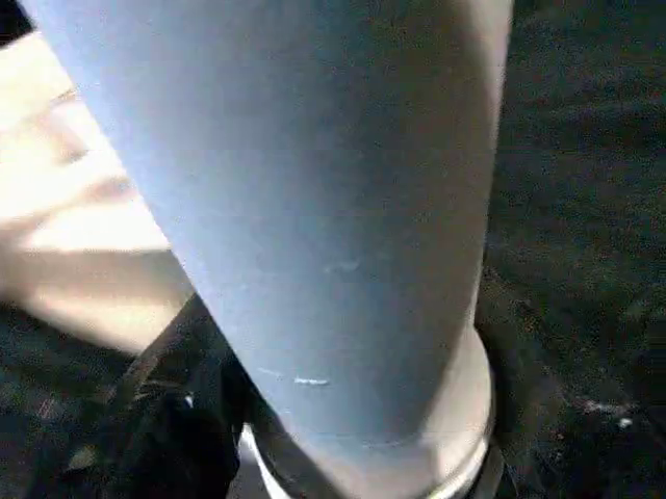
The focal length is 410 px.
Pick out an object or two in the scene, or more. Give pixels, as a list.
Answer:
- socket [459, 436]
- leg [312, 208]

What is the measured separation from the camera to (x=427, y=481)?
0.263 ft
